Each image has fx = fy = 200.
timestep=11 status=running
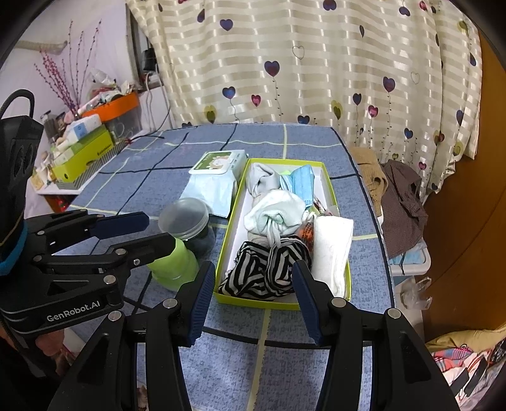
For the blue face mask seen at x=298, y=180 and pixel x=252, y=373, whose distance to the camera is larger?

That's the blue face mask seen at x=298, y=180.

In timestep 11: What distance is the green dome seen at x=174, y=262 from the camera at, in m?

Depth: 0.196 m.

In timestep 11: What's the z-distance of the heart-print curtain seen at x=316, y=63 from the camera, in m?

Its depth is about 0.494 m.

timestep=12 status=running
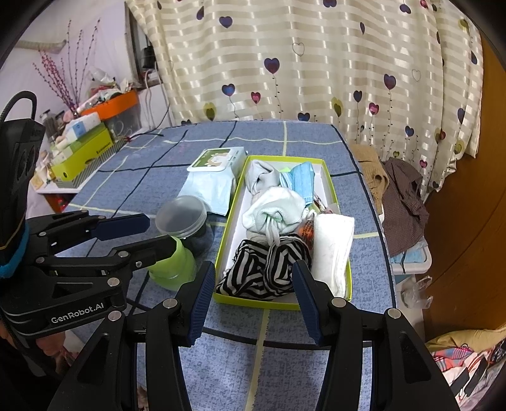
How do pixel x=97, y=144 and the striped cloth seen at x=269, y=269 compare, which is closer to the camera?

The striped cloth seen at x=269, y=269 is closer to the camera.

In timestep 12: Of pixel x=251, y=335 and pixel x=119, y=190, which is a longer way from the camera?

Pixel x=119, y=190 is more distant.

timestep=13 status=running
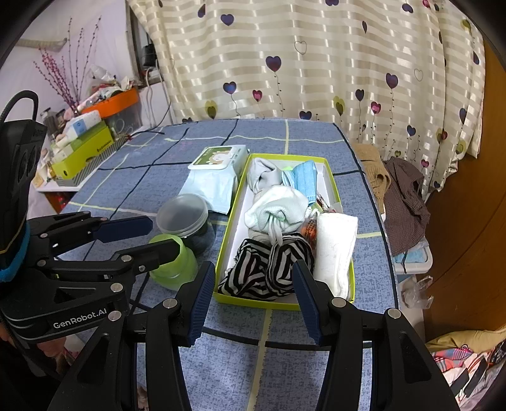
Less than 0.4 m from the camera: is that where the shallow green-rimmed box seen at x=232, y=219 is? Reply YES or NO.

YES

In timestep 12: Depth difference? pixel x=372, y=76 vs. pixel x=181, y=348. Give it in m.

Pixel x=372, y=76 sits 0.306 m further back.

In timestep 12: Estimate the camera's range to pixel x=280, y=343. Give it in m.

0.174 m, roughly.

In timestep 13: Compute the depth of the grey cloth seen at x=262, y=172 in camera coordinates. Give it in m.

Depth: 0.287 m.

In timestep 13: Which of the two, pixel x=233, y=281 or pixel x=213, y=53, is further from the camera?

Pixel x=213, y=53 is further.

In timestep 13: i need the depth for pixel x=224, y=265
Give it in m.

0.233 m.

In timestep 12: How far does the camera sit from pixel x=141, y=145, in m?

Roughly 0.591 m from the viewpoint.

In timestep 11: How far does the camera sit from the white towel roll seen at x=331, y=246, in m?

It's roughly 0.198 m from the lens.

